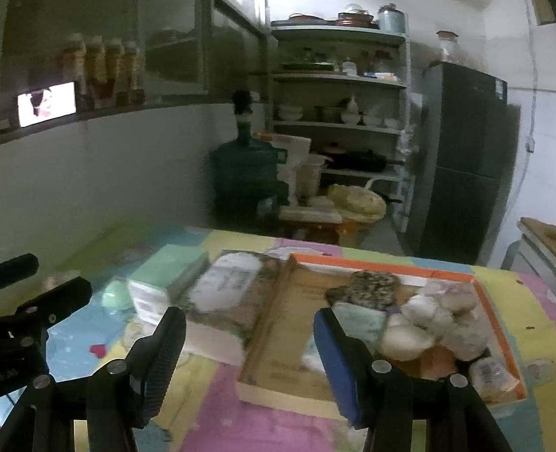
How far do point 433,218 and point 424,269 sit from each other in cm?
166.4

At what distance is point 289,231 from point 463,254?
65.83 inches

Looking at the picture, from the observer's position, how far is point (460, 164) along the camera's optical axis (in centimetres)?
154.2

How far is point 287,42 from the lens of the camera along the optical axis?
1873 millimetres

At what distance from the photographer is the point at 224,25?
1237 mm

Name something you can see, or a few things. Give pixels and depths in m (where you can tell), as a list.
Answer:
- leopard-spotted pouch (366, 288)
- floral tissue pack (231, 288): 0.276 m
- pale green packet (360, 322): 0.237 m
- mint-green box (169, 269): 0.291 m

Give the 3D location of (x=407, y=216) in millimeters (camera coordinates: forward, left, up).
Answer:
(2194, -1127, 95)

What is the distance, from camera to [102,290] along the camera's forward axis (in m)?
0.345

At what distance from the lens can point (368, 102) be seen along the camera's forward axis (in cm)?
190.7

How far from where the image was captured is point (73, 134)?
1.338 feet

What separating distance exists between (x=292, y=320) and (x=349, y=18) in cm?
204.6

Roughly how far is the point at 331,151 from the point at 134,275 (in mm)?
1853

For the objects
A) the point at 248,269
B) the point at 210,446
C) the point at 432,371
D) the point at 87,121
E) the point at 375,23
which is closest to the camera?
the point at 210,446

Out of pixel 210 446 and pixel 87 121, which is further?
pixel 87 121

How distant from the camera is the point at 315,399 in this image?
0.182m

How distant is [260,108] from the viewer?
5.654 feet

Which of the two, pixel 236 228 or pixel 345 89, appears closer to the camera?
pixel 236 228

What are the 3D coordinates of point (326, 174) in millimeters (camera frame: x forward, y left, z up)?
(1989, -359, 378)
